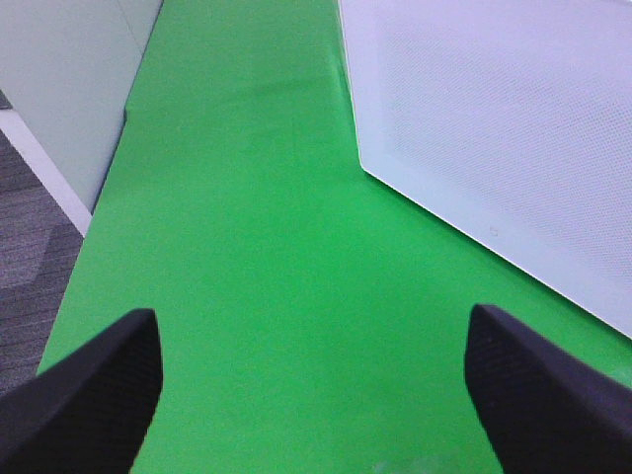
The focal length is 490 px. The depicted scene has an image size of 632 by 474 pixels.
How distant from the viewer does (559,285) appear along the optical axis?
0.405 metres

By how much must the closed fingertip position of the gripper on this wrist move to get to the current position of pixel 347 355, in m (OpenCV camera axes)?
(0.028, 0.087, 0.296)

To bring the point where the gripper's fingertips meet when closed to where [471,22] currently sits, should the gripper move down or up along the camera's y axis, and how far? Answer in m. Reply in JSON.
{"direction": "up", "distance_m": 0.162}

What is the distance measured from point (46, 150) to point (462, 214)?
0.473 meters

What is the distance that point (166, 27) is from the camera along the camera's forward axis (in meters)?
1.040

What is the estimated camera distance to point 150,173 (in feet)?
2.191

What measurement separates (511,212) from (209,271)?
0.302m

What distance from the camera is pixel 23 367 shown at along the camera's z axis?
4.876 feet

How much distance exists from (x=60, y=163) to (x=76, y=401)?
59.3 cm

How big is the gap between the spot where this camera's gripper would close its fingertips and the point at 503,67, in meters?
0.277

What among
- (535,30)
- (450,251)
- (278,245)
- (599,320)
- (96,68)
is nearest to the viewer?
(535,30)

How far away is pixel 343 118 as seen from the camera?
674 millimetres

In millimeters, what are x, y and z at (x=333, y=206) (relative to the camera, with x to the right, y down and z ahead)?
(22, -10, 552)

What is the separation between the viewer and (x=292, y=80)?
77.7 cm

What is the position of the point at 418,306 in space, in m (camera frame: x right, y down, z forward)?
(0.094, 0.082, 0.438)

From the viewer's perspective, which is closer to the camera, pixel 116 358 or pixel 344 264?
pixel 116 358

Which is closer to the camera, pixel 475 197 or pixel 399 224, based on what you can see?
pixel 475 197

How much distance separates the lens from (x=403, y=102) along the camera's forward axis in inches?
17.47

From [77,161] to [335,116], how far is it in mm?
346

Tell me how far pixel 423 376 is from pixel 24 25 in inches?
22.80

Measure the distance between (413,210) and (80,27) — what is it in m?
0.555

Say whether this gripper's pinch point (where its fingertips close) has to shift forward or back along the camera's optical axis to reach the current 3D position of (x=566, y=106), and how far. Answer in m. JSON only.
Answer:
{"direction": "forward", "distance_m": 0.186}

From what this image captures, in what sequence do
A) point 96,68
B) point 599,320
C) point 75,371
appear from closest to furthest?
point 75,371 → point 599,320 → point 96,68

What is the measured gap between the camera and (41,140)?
1.864 feet

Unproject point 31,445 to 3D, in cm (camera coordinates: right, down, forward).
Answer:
(-3.9, 3.2, 6.7)

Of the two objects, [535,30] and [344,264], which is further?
[344,264]

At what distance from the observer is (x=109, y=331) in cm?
10.3
